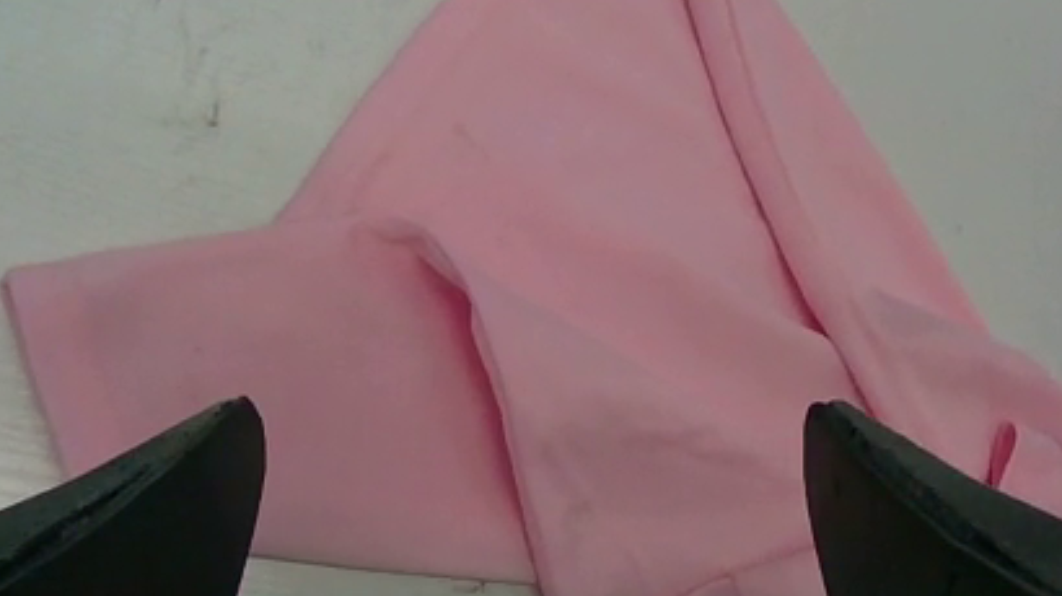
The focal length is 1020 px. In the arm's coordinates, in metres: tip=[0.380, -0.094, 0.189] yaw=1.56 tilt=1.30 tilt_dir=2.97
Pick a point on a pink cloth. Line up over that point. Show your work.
Pink cloth: pixel (537, 330)
Going straight down, the gripper lands at: (268, 552)
Error right in the picture ≈ 0.081 m
Error up in the picture ≈ 0.081 m
Picture right, in the arm's axes = (cos(yaw), sin(yaw)) = (cos(1.56), sin(1.56)) = (0.011, 1.000)
Picture up, in the arm's axes = (-sin(yaw), cos(yaw)) = (-1.000, 0.011)
Move = error right × picture right + error up × picture up = 0.081 × (0.011, 1.000) + 0.081 × (-1.000, 0.011) = (-0.080, 0.082) m
Target = tip + move = (0.380, -0.094) + (-0.080, 0.082) = (0.300, -0.012) m
Length of the move = √((-0.080)² + 0.082²) = 0.115 m
Already lined up (within 0.02 m)? 0.115 ≥ 0.02, so no
